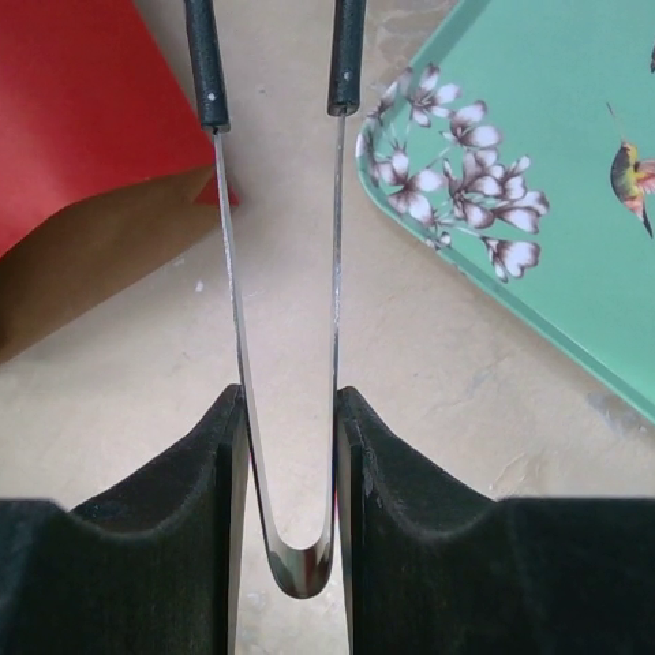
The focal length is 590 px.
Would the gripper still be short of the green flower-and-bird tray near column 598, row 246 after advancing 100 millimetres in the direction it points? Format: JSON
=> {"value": true}
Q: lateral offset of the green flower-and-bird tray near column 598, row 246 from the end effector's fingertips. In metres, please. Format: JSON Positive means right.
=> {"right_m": 0.180}
